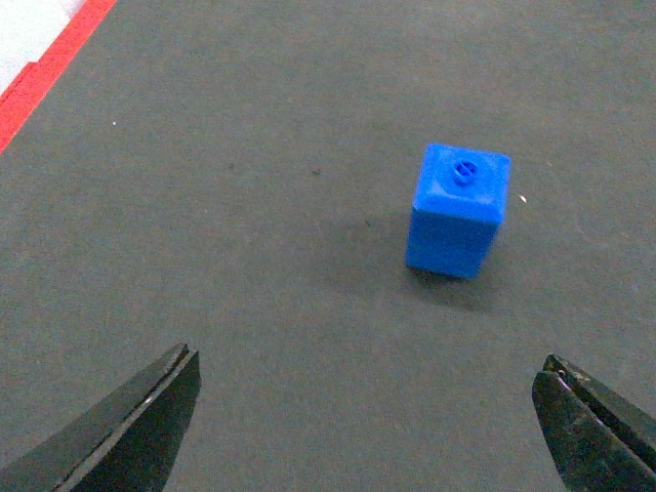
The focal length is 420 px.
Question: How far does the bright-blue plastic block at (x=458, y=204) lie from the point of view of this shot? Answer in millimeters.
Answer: Somewhere near 216 mm.

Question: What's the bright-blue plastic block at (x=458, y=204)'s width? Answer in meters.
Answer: That'd be about 0.047 m.

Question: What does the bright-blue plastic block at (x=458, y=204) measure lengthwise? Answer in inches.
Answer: Around 3.1 in, longest side.

